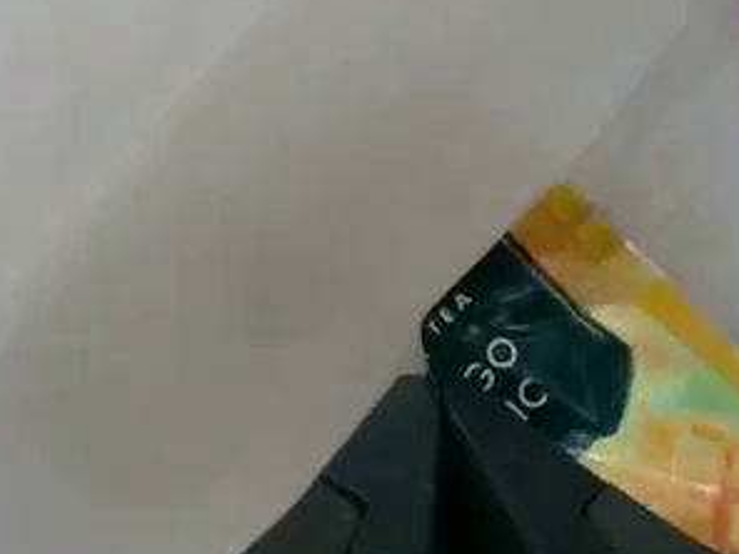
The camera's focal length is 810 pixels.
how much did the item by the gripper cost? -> Can't tell, the photo doesn't show a price.
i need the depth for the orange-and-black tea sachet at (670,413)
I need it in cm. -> 10.8
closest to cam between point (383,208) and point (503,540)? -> point (503,540)
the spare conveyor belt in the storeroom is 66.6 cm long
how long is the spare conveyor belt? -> The spare conveyor belt is 66.6 cm long.
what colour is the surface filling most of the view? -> It's a light greyish beige.
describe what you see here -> A dark gripper at the bottom edge is next to a shiny orange, yellow and black tea packet lying on a plain pale surface.
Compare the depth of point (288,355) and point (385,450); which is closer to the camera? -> point (385,450)
